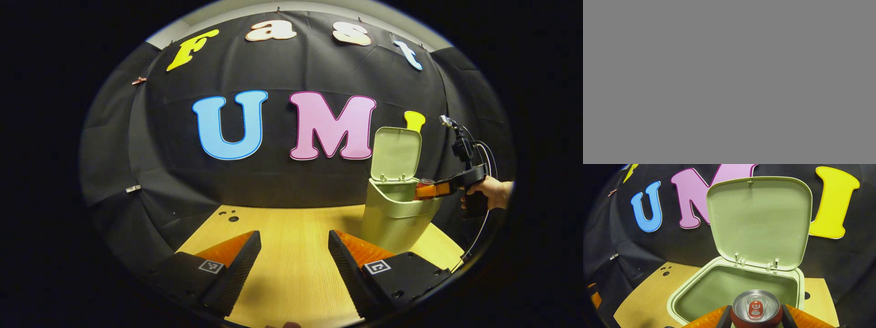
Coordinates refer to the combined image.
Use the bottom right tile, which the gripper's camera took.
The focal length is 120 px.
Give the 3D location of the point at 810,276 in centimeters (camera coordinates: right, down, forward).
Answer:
(39.3, 16.9, 46.0)

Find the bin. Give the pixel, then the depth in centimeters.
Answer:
[693,294], 21.9 centimeters

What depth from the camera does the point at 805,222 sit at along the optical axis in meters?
0.150

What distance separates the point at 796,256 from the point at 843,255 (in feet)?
1.185

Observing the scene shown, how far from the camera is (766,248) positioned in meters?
0.213

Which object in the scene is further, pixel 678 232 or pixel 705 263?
pixel 705 263

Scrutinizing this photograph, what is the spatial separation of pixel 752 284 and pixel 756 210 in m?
0.215

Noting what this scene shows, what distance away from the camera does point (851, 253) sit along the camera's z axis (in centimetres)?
28.4

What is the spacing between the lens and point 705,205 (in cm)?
39.1

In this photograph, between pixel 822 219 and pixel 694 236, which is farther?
pixel 694 236

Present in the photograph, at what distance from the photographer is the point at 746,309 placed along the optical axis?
10.5 cm

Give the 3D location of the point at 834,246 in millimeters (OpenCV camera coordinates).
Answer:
(388, -14, 311)

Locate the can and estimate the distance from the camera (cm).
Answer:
(756, 322), 8.8 cm

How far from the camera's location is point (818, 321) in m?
0.063

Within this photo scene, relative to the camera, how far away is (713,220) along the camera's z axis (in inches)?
9.59

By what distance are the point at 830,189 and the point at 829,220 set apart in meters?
0.124

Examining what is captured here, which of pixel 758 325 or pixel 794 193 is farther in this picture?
pixel 794 193

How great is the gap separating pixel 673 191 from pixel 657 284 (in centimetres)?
59.7

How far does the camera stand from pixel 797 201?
141 millimetres
